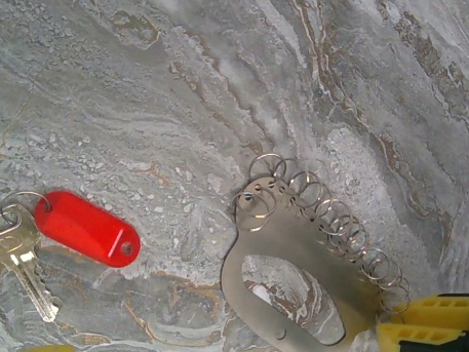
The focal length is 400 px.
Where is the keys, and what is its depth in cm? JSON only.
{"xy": [10, 246], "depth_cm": 16.8}
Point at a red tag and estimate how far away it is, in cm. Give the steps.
Location: (89, 228)
Opposite edges: (36, 202), (137, 255)
Span in pixels = sqrt((137 - 36)^2 + (255 - 202)^2) = 114 px
Physical span: about 5.0 cm
Depth = focal length * physical span / span in pixels = 400 * 5.0 / 114 = 17.5 cm
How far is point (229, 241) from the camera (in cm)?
22.9
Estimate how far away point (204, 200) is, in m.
0.219
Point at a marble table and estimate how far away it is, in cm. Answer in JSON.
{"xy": [429, 83], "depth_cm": 33.0}
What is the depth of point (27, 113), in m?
0.169
